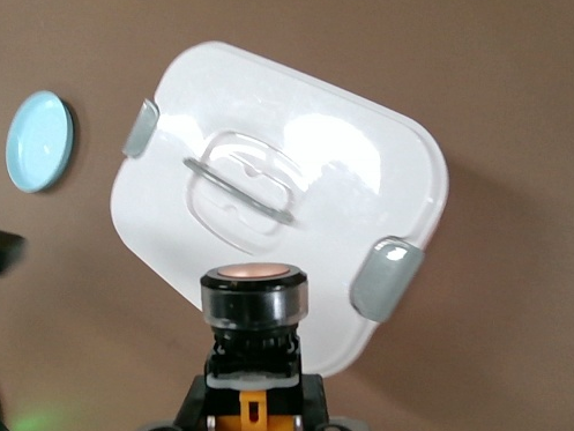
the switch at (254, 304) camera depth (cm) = 12.9
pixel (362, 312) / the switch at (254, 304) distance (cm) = 23.0
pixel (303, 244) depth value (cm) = 37.8
